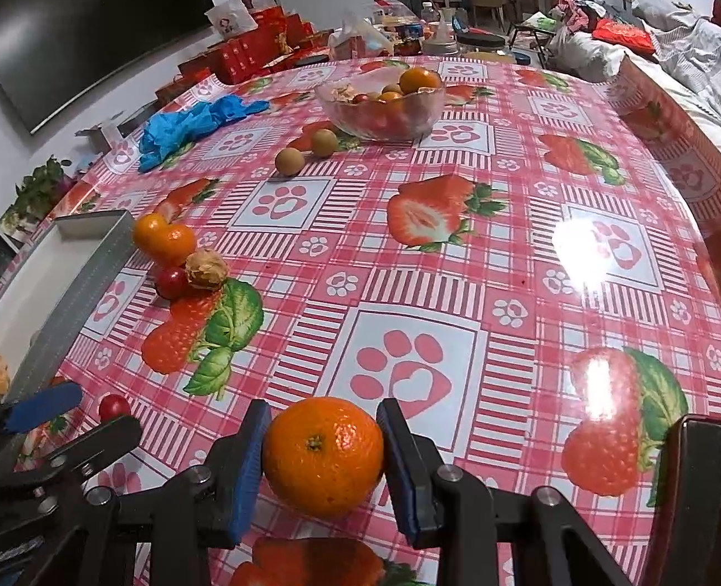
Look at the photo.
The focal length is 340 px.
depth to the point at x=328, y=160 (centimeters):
29.5
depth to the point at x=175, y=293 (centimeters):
21.0
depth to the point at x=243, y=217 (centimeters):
26.2
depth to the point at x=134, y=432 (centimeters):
12.5
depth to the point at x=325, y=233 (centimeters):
23.0
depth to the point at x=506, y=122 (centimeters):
30.3
